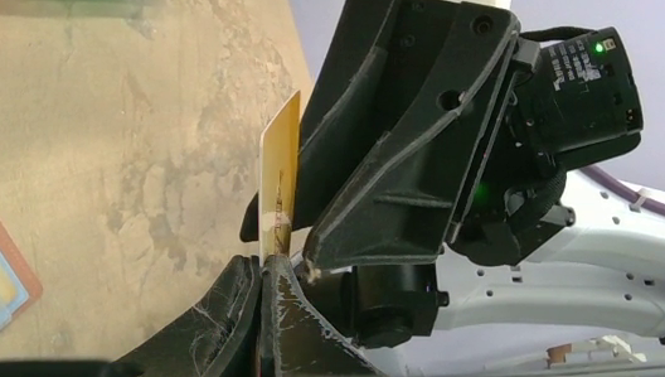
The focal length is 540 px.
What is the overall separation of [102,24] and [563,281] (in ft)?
1.35

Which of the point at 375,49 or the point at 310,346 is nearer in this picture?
the point at 310,346

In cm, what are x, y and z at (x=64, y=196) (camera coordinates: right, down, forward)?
(-16.3, 0.5, 31.7)

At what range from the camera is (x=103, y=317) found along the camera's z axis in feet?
1.07

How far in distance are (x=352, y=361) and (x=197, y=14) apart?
1.590 feet

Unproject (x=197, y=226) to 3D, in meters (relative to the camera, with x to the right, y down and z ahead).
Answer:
(-0.111, 0.031, 0.435)

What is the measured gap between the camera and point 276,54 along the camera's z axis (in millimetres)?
659

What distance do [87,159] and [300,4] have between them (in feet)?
1.61

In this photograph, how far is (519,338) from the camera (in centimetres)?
71.5

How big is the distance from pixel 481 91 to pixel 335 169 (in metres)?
0.06

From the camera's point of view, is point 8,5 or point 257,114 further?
point 257,114

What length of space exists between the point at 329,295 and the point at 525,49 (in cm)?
33.1

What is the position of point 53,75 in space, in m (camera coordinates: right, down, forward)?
(-0.177, -0.072, 0.327)

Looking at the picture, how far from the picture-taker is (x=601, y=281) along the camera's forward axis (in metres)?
0.45

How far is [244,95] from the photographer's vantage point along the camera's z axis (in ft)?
1.84

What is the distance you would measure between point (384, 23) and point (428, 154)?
0.183ft

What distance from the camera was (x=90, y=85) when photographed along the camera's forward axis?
35.5cm

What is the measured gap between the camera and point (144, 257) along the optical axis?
370 millimetres

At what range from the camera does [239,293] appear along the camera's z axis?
0.351ft

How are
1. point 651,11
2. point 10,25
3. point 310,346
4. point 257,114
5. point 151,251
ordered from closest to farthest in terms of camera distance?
point 310,346 < point 10,25 < point 151,251 < point 257,114 < point 651,11

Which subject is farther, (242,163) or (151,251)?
(242,163)

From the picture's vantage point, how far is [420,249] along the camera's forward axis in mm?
212

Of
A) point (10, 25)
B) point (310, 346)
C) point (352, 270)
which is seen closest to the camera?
point (310, 346)
